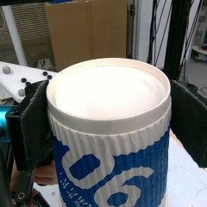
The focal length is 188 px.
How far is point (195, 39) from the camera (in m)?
2.613
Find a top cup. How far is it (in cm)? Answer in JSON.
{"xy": [110, 129], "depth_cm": 7.3}
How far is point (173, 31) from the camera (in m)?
1.184
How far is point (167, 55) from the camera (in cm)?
127.9
